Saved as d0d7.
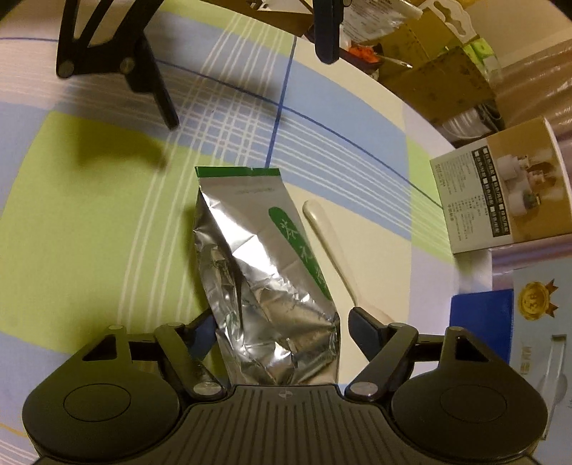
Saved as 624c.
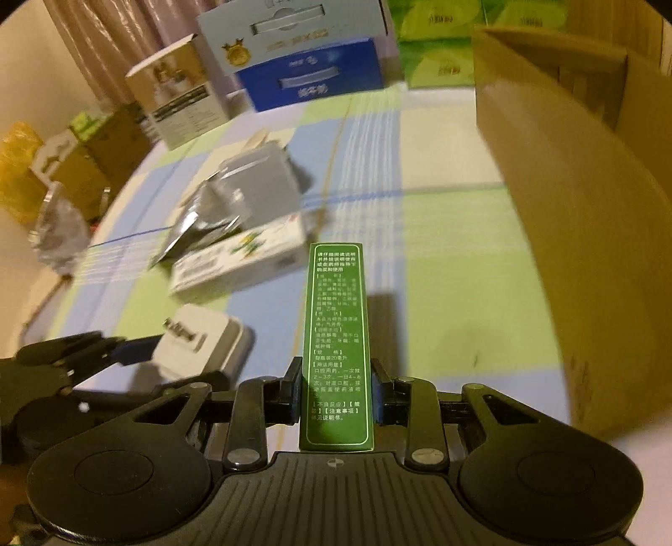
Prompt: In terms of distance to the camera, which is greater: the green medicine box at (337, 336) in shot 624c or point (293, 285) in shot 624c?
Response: point (293, 285) in shot 624c

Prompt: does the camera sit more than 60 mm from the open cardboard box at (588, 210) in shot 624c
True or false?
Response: true

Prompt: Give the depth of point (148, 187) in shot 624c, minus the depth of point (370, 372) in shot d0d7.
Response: 370 mm

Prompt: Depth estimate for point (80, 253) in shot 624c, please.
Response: approximately 826 mm

